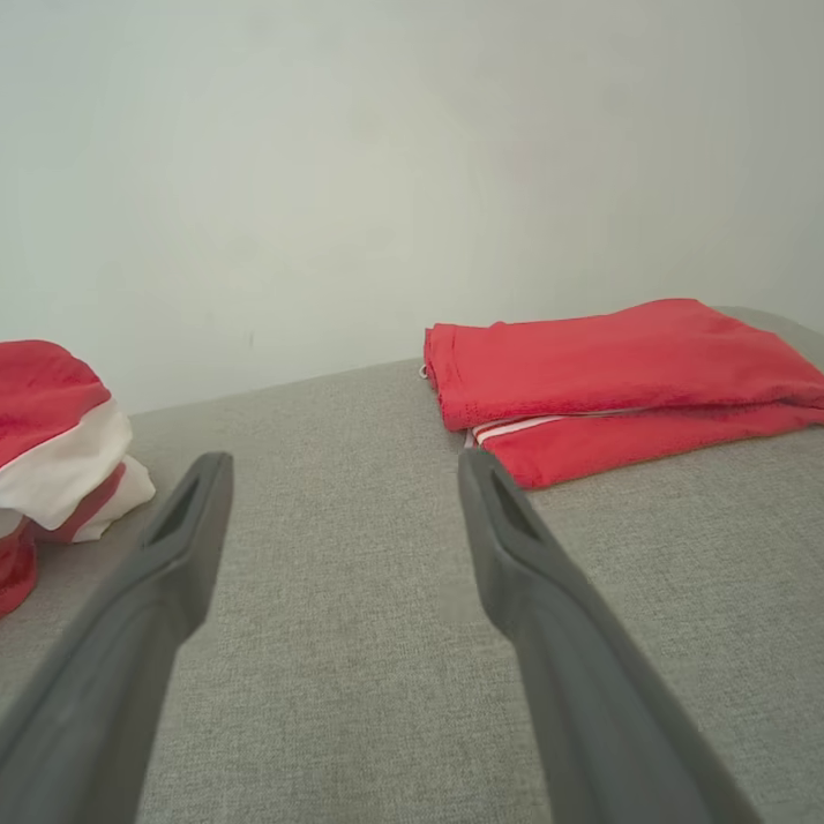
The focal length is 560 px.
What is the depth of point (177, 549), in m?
0.09
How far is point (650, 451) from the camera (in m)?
0.28
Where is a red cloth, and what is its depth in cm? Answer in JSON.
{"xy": [589, 395], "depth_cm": 29.6}
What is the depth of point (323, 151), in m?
0.54
